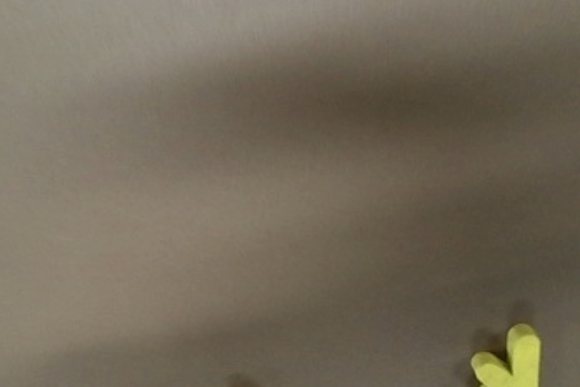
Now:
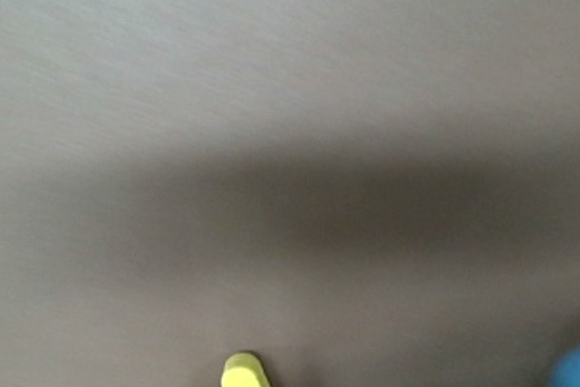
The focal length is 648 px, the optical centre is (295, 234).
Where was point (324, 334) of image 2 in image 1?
[537, 279]
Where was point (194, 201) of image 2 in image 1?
[448, 186]
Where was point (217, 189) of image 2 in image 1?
[466, 177]
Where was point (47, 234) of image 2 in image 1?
[336, 214]
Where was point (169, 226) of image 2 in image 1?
[428, 205]
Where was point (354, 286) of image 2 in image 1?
[562, 244]
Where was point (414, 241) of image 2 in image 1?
out of view
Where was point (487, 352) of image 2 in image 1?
out of view
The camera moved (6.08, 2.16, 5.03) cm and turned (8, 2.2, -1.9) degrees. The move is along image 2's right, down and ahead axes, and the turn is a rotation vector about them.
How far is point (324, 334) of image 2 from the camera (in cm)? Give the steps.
In image 1: (537, 279)
Lens distortion: small
Without the rotation = (537, 279) rotated by (-8, -2.2, 1.9) degrees = (510, 378)
Parallax in x = 510 − 324 = 186 px
Pixels from centre = 510 − 295 = 215 px
Depth = (focal length × move right − pixels from centre × move ahead) / parallax = (648 × 6.08 − 215 × 5.03) / 186 = (3939.84 − 1081.45) / 186 = 2858.39 / 186 = 15.4 cm
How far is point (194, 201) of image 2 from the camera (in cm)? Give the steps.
In image 1: (448, 186)
Lens distortion: small
Without the rotation = (448, 186) rotated by (-8, -2.2, 1.9) degrees = (422, 281)
Parallax in x = 422 − 194 = 228 px
Pixels from centre = 422 − 295 = 127 px
Depth = (focal length × move right − pixels from centre × move ahead) / parallax = (648 × 6.08 − 127 × 5.03) / 228 = (3939.84 − 638.81) / 228 = 3301.03 / 228 = 14.5 cm
